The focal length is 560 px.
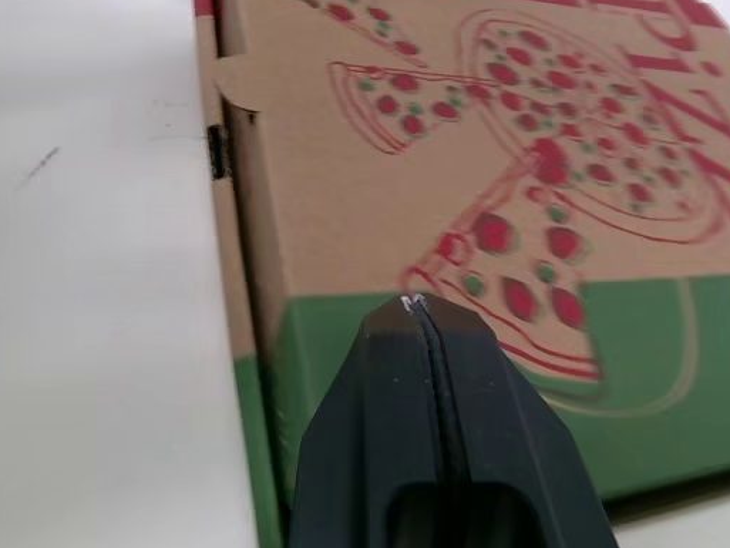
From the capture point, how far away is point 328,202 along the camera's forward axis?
0.123 m

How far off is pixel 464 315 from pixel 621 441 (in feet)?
0.175

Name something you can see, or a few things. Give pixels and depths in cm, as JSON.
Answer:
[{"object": "green strip", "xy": [713, 372], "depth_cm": 13.1}]

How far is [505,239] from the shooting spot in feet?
0.438

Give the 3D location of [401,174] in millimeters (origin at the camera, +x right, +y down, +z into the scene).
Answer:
(9, -24, 135)

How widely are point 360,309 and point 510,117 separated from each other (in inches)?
3.29

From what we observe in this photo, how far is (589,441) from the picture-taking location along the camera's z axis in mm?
111

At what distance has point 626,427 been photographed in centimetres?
11.5

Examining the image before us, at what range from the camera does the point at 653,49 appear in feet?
0.688

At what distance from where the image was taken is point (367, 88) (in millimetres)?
148

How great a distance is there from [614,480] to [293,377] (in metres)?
0.065

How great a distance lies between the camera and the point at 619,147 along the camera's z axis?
6.63 inches

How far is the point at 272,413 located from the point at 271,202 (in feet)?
0.146

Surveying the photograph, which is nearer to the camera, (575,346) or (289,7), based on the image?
(575,346)

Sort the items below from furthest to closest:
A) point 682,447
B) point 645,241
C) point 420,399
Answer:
1. point 645,241
2. point 682,447
3. point 420,399

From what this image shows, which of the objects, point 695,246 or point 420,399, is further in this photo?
point 695,246

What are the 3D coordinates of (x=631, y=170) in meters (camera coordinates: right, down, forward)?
(0.079, -0.031, 0.164)

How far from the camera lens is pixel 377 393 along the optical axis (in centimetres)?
6.7
